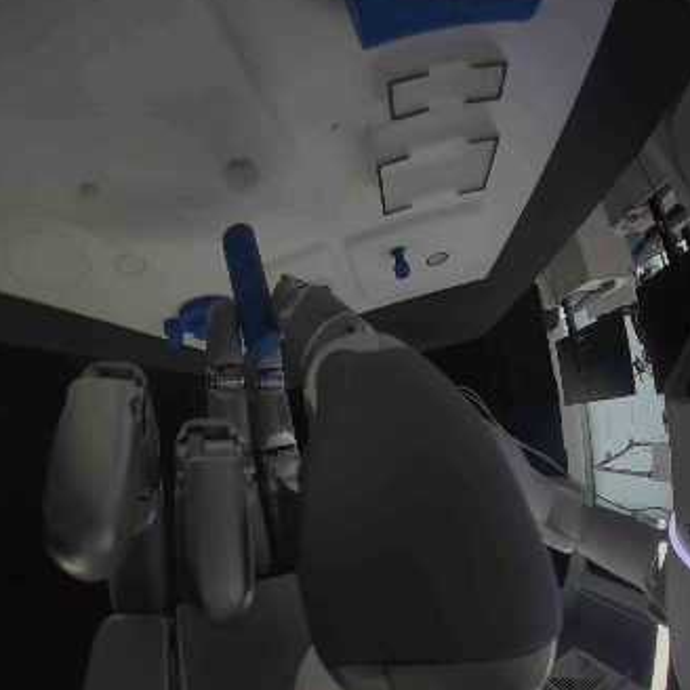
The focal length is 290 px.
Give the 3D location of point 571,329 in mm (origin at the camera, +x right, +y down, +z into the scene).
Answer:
(1341, -125, 1402)

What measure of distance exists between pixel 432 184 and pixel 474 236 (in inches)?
4.69

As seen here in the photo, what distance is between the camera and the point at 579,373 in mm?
1436

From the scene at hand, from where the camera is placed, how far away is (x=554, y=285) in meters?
1.482

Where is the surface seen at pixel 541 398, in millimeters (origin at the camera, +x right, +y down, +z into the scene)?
(1026, 186, 1272)

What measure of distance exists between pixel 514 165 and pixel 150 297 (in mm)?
297

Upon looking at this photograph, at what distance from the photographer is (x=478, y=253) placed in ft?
0.951

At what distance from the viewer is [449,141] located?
0.432ft

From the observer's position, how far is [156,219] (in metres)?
0.130

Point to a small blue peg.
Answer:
[253, 289]

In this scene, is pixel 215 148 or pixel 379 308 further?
pixel 379 308

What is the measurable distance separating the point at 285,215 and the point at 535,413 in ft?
4.920

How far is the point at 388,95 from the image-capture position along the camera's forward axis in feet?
0.395

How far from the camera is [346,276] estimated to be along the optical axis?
27.5cm

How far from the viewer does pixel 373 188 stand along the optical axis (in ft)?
0.592

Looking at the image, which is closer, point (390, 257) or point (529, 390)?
point (390, 257)

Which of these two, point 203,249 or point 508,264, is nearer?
point 203,249

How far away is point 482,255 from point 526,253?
75 mm
